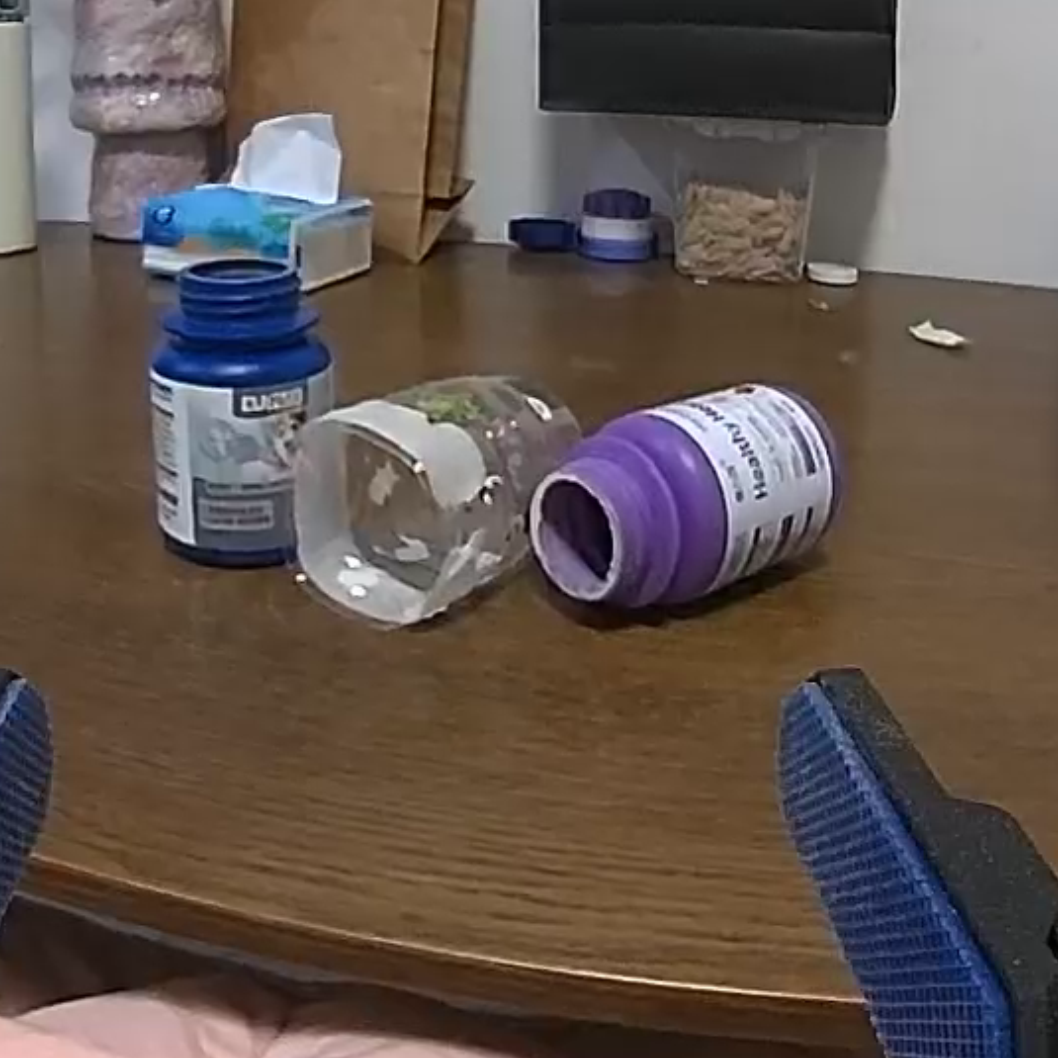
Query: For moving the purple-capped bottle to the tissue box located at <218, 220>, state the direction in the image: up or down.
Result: Up
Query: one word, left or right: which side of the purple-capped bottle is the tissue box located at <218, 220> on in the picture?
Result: Left
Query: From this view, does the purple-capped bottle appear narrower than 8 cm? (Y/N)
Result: Y
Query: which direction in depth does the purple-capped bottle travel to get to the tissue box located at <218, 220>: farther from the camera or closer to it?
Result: Farther
